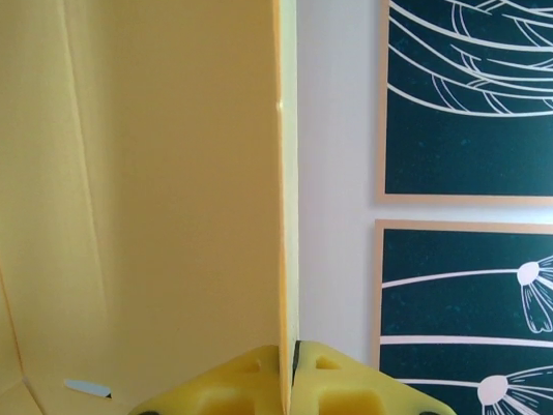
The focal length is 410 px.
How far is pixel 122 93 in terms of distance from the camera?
0.104m

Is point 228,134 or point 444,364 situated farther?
point 444,364

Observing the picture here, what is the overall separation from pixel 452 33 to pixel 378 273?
29.8 centimetres

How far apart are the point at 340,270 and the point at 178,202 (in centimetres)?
44.0

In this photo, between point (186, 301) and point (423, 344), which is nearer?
point (186, 301)

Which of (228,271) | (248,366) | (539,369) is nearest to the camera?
(248,366)

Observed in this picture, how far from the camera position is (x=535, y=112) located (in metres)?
0.458

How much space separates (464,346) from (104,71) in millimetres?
517

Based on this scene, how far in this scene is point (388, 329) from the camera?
51.4 cm

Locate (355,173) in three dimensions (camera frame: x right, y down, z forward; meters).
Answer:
(0.099, -0.042, 0.512)

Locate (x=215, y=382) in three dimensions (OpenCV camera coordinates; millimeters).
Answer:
(-11, 31, 72)

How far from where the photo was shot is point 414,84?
0.490m

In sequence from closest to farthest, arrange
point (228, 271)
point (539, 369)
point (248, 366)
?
1. point (248, 366)
2. point (228, 271)
3. point (539, 369)

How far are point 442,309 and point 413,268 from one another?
0.061m

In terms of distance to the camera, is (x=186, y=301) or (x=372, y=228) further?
(x=372, y=228)

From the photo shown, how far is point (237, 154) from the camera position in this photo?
0.096m

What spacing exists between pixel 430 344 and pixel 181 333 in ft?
1.533

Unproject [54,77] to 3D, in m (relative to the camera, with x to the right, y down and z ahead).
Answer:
(-0.060, -0.035, 0.110)

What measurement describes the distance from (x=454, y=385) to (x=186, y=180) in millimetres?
517

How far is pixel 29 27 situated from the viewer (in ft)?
0.354

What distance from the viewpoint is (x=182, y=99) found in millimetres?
99

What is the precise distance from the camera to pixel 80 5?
0.103 m

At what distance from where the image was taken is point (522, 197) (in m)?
0.467
